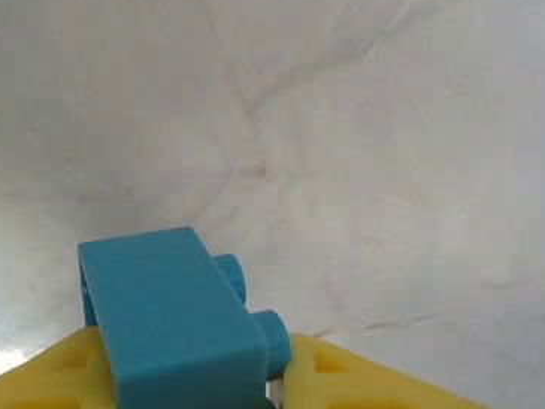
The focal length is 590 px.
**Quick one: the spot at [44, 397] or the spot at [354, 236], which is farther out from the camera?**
The spot at [354, 236] is further.

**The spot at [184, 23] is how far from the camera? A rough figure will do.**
13 centimeters or so.

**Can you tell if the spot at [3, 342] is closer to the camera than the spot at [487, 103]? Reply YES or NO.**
YES

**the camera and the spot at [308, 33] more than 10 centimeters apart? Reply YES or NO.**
YES

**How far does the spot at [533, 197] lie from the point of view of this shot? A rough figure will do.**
Maybe 20 centimeters.

